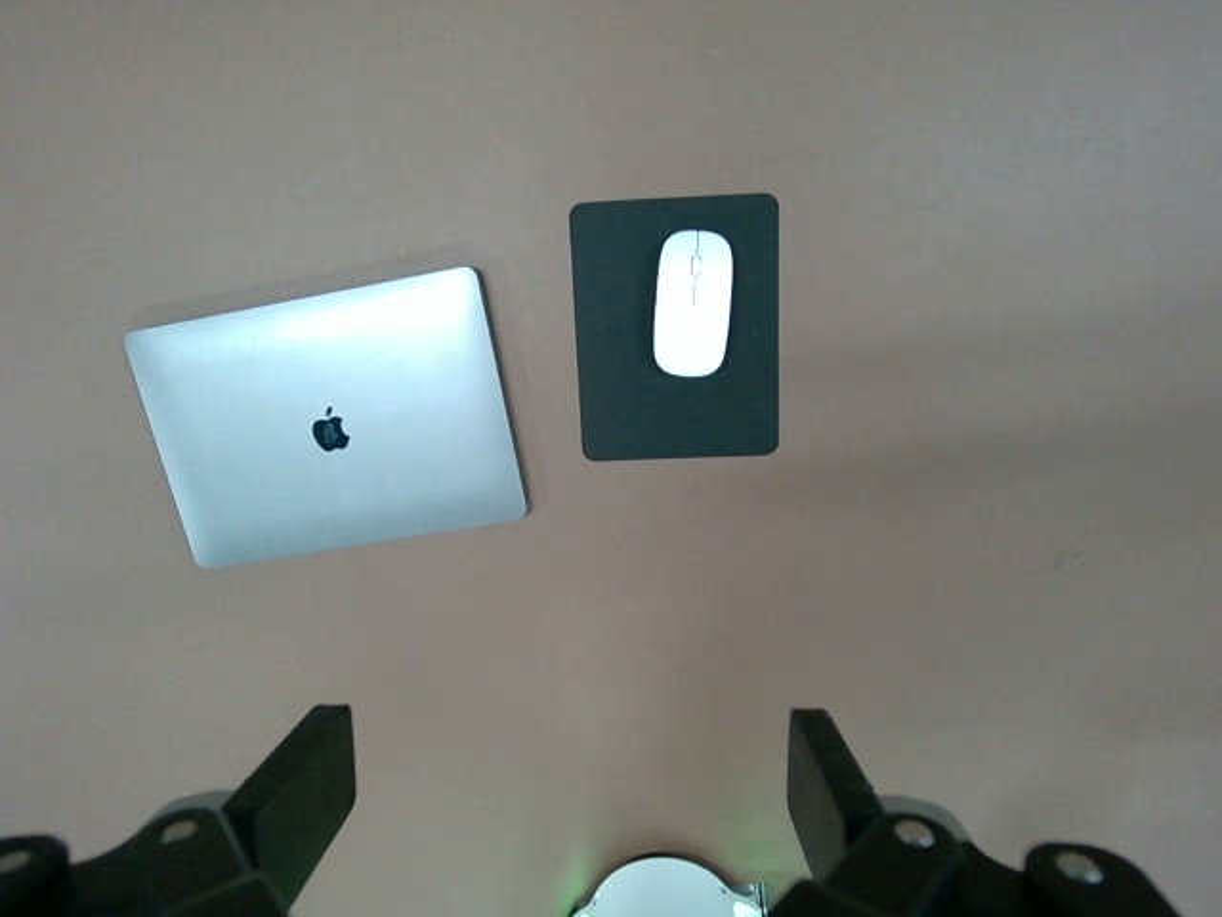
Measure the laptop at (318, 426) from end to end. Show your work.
Physical span ≈ 30.4 cm
Edges: (161, 457), (500, 391)
Span in pixels = √((500 - 161)² + (457 - 391)²) = 345 px
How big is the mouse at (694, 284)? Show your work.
Physical span ≈ 11.3 cm
Edges: (688, 377), (698, 231)
Span in pixels = √((698 - 688)² + (377 - 231)²) = 146 px
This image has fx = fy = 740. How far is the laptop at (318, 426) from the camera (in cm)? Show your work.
Depth = focal length × physical span / span in pixels = 740 × 30.4 / 345 = 65.2 cm
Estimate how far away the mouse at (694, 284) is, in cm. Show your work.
Depth = focal length × physical span / span in pixels = 740 × 11.3 / 146 = 57.3 cm
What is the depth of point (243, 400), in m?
0.621
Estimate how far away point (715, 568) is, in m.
0.650
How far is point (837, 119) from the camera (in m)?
0.564
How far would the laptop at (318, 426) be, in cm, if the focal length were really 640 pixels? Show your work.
Depth = focal length × physical span / span in pixels = 640 × 30.4 / 345 = 56.4 cm
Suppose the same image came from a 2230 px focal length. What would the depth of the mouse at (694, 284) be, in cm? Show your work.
Depth = focal length × physical span / span in pixels = 2230 × 11.3 / 146 = 172.6 cm
